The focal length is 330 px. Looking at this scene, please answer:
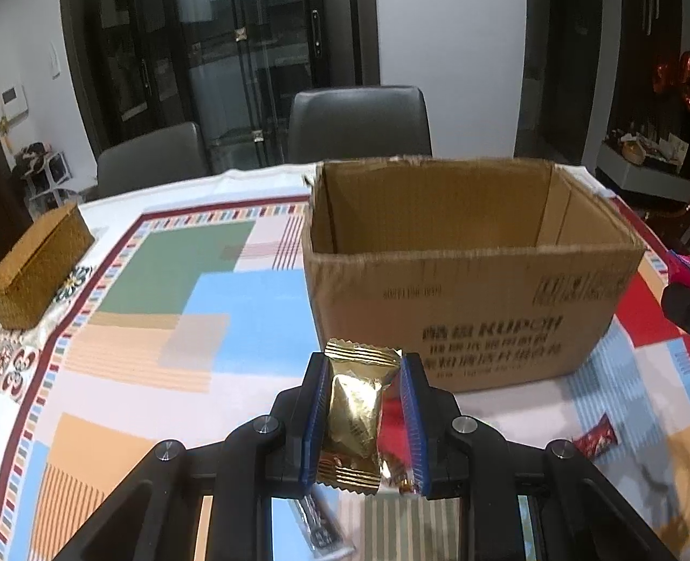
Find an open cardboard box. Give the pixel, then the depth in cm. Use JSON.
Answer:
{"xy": [467, 312], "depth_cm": 19.1}

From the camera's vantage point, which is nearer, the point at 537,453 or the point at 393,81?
the point at 537,453

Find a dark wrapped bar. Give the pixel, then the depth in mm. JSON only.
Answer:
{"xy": [321, 533], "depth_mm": 181}

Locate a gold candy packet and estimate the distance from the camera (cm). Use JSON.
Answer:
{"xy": [354, 422], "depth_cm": 10.5}

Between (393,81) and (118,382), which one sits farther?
(393,81)

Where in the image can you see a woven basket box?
[36, 266]

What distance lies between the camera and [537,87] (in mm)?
2546

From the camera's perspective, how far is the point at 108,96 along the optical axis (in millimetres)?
1325

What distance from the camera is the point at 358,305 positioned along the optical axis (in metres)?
0.188

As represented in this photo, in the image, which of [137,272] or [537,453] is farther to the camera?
[137,272]

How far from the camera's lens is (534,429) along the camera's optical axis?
22.9 cm

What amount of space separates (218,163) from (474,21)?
4.557ft

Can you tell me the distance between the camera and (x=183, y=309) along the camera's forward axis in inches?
14.86

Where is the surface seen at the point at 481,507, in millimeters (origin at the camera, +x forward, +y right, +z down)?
(48, 25, 43)

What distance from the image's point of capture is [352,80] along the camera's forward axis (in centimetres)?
123.3

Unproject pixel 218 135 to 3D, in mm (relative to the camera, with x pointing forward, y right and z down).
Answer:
(1472, -648, -726)

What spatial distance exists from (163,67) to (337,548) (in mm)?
1863

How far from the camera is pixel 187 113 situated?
1354 mm

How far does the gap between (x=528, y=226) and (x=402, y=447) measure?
0.253 metres

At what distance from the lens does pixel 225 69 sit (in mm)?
1228

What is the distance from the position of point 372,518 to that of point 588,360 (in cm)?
25.6
